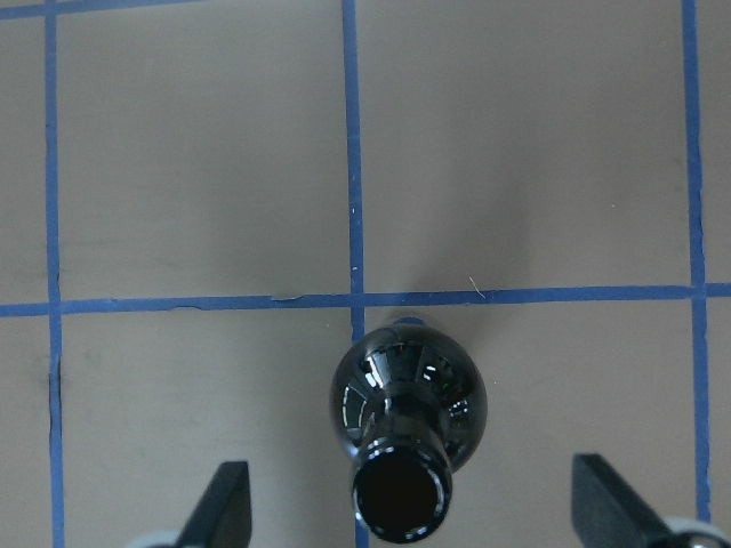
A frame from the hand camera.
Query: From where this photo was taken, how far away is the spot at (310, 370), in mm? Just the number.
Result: 397
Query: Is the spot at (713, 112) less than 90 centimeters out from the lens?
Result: yes
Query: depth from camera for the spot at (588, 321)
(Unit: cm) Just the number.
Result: 37.8
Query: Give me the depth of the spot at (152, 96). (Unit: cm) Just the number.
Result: 41.1
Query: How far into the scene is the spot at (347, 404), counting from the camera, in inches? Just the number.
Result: 9.2
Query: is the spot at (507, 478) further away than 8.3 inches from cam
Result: yes
